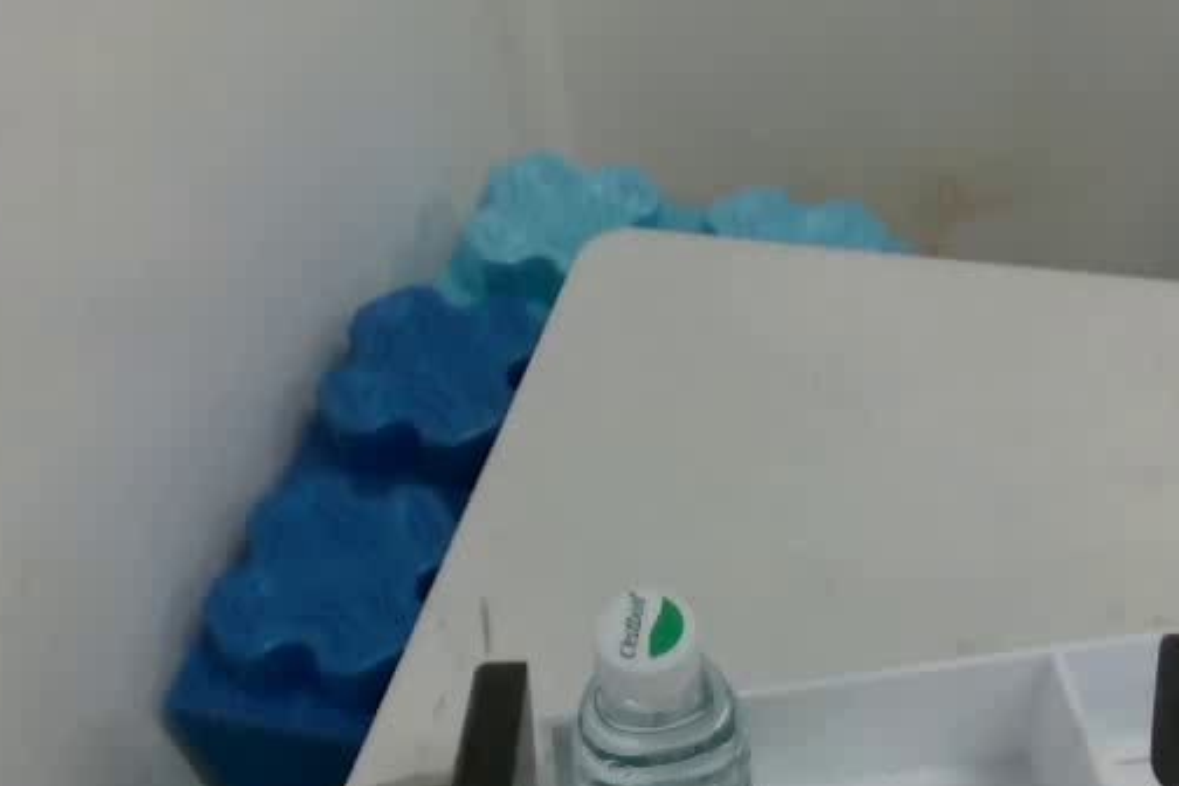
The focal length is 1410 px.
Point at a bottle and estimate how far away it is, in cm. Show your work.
Pixel: (660, 742)
Edges: (573, 756), (748, 745)
Size in pixels = √((748 - 573)² + (756 - 745)²) = 175 px
True size ≈ 5.7 cm
Depth = focal length · true size / size in pixels = 1410 · 5.7 / 175 = 45.9 cm
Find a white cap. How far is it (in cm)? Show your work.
Pixel: (644, 628)
Edges: (647, 590), (647, 702)
Size in pixels = 702 - 590 = 112 px
True size ≈ 3.5 cm
Depth = focal length · true size / size in pixels = 1410 · 3.5 / 112 = 44.1 cm
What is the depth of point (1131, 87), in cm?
102.4
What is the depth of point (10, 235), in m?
0.575
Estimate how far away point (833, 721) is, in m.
0.540
